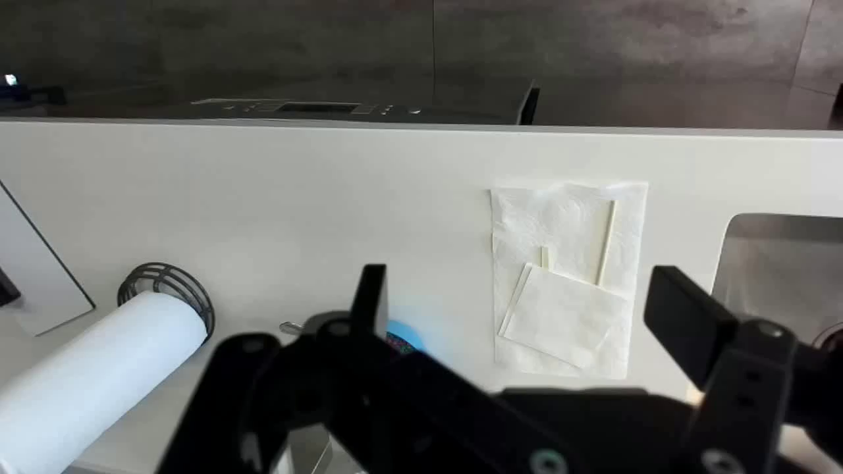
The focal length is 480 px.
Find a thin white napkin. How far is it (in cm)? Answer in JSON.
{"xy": [563, 315], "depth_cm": 63.4}
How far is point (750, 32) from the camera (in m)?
1.137
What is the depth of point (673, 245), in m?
0.572
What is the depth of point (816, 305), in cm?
65.2
